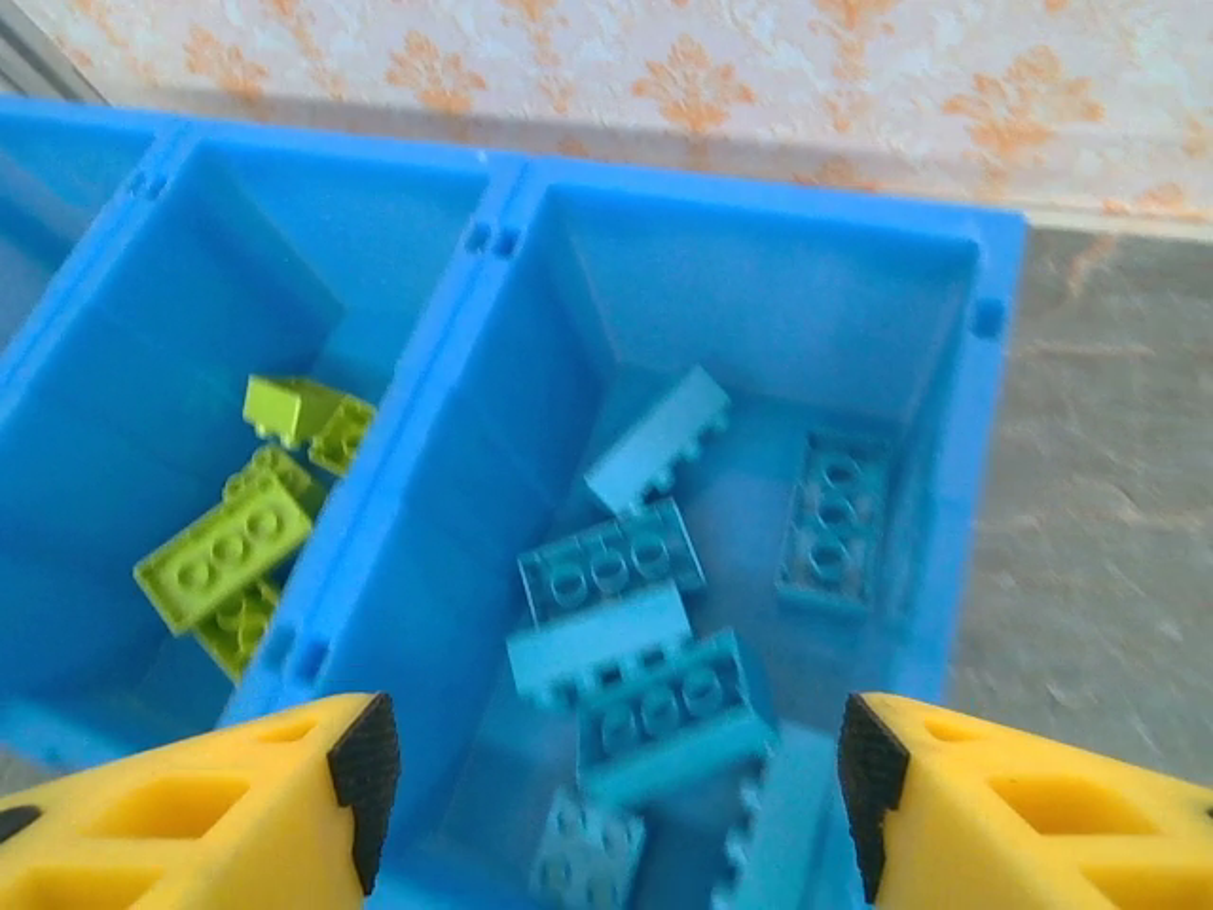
How long do you think the light blue lego at pixel x=637, y=465 is? Use a full sentence.
Answer: At its longest, the light blue lego at pixel x=637, y=465 measures roughly 6.4 cm.
I'm curious how wide the light blue lego at pixel x=637, y=465 is. Use a full sentence.
Answer: The breadth of the light blue lego at pixel x=637, y=465 is about 2.1 cm.
